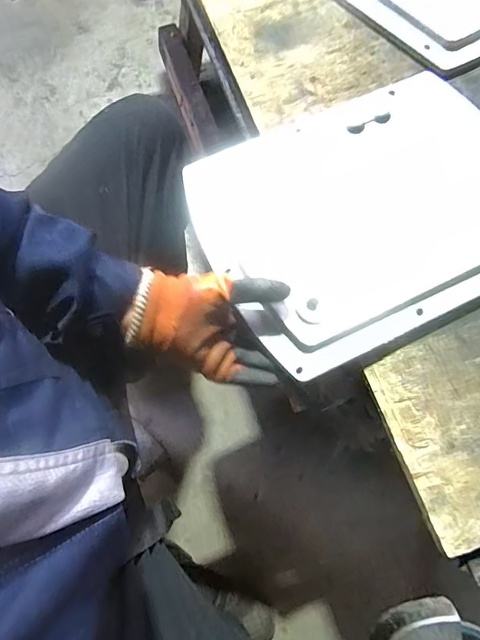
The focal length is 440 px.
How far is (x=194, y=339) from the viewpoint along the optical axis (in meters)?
0.407

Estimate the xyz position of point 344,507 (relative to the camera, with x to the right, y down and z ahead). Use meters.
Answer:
(0.188, 0.357, 0.867)

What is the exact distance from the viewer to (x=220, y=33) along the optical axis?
1.901 ft

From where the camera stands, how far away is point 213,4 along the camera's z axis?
23.13 inches

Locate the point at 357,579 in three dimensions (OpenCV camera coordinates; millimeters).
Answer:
(205, 471, 829)

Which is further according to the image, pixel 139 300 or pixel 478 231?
pixel 478 231

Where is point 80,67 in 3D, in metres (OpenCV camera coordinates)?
(-0.418, -0.648, 1.103)

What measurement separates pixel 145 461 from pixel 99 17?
46.24 inches

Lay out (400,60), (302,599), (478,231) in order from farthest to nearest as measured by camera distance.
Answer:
(302,599)
(400,60)
(478,231)

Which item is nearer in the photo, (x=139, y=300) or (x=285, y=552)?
(x=139, y=300)

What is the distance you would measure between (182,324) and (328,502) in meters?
0.621

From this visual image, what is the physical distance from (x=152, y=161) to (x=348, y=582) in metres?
0.790

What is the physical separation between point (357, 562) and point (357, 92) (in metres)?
0.777

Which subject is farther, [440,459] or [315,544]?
[315,544]

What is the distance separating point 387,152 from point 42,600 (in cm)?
51.7

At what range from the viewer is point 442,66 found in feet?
1.882

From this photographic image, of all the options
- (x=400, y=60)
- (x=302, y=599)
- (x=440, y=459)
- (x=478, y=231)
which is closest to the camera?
(x=440, y=459)

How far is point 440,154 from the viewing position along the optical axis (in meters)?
0.526

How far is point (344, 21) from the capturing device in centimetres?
59.2

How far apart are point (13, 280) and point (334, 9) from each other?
1.786ft

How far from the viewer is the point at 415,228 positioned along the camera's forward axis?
499 mm

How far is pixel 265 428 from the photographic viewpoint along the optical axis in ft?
2.932

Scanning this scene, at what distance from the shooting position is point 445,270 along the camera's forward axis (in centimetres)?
48.6
